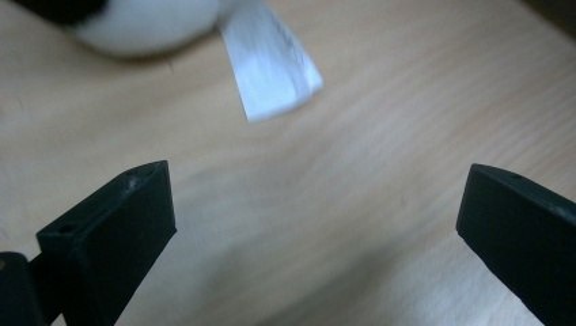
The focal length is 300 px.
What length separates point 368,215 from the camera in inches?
5.09

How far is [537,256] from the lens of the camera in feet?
0.212

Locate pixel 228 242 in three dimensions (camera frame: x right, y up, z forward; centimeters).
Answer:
(-2.5, -3.3, 12.5)

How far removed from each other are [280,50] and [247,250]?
0.109m

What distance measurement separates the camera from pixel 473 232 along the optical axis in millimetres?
82

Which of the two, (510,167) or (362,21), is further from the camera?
(362,21)

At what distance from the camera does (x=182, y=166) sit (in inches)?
5.54

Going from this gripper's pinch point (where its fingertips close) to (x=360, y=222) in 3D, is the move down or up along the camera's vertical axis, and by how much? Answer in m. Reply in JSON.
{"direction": "down", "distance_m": 0.018}

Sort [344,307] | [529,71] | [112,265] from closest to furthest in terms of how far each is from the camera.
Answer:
[112,265]
[344,307]
[529,71]

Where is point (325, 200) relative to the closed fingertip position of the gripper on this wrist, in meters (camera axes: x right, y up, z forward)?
(0.007, -0.009, 0.019)

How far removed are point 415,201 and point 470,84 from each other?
0.081 metres

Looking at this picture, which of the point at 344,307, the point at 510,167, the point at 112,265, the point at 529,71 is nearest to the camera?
the point at 112,265

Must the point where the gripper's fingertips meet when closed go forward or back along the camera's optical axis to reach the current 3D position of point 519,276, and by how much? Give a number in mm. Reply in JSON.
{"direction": "back", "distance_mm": 45}

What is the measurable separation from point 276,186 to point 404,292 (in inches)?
2.68

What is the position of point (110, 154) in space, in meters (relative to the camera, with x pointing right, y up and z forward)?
(-0.087, 0.005, 0.144)

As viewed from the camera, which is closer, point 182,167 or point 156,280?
point 156,280

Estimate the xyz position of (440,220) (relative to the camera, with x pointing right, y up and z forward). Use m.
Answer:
(0.067, -0.025, 0.128)

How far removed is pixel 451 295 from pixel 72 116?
19.8cm

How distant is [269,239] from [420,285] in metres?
0.063

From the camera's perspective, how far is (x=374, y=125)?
151 mm

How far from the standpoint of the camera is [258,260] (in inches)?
4.77

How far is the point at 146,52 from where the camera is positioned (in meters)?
0.165

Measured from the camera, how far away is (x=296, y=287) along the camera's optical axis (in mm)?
116

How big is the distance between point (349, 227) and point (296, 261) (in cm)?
2.7

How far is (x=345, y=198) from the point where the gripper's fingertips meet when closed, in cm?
2.7

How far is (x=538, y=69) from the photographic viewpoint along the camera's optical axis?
0.167m

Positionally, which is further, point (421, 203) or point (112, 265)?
point (421, 203)
